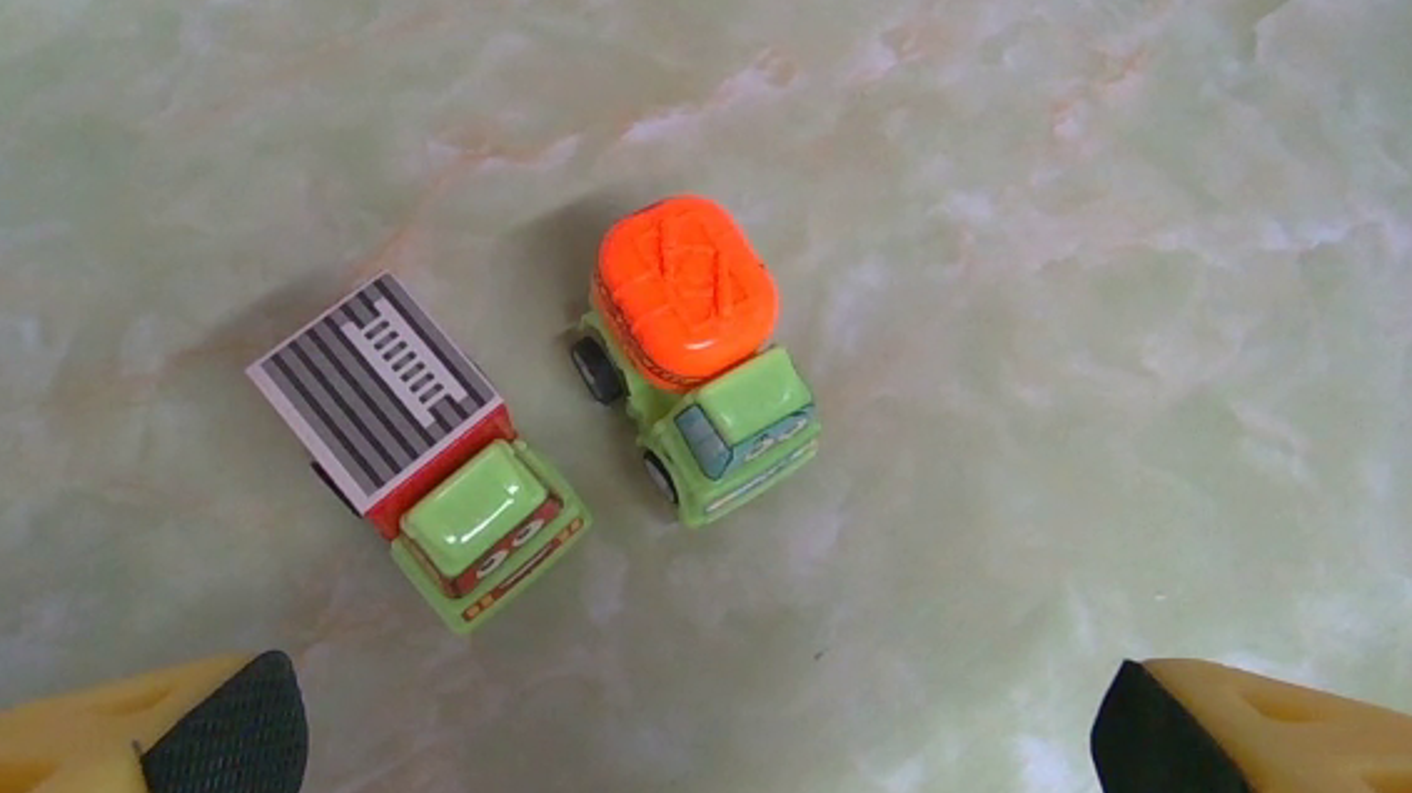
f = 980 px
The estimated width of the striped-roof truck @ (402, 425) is 2.6 cm.
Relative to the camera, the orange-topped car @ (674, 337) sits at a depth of 15.4 cm.
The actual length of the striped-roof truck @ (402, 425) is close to 5.6 cm.
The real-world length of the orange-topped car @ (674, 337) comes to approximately 5.4 cm.
